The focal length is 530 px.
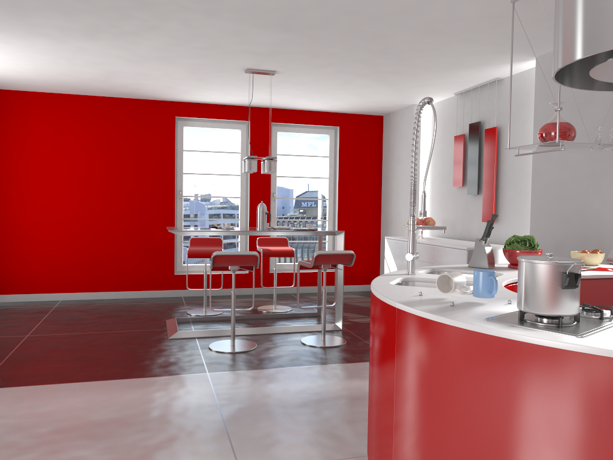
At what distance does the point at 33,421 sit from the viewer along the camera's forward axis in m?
2.99

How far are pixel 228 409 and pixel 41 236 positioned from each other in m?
4.58

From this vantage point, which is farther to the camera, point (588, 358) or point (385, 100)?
point (385, 100)

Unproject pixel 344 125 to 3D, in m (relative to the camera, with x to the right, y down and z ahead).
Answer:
(0.55, -1.51, 7.69)

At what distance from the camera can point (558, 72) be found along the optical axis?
1.73 meters

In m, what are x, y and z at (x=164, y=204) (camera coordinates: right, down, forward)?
(-1.88, -0.34, 7.04)

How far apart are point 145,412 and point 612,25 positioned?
2967 mm

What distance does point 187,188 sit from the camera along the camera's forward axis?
7.24 meters

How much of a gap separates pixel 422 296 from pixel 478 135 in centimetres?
416

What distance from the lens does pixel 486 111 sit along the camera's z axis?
18.9 ft

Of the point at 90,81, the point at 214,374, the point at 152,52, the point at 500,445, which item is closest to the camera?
the point at 500,445

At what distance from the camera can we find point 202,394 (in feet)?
11.4

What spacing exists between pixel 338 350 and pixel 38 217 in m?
4.32

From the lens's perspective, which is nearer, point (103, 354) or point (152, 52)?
point (103, 354)

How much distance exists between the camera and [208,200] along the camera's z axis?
732 cm

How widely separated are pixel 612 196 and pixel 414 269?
2.07 meters

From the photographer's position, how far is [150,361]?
4176mm

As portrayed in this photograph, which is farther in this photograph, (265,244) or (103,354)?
(265,244)

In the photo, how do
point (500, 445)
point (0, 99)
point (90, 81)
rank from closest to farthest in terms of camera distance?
point (500, 445)
point (90, 81)
point (0, 99)

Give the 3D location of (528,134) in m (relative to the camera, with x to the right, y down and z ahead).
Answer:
(2.15, -0.92, 5.13)

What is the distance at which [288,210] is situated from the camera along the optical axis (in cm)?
765

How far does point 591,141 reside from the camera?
4.13 m

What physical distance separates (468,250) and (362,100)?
2723 millimetres
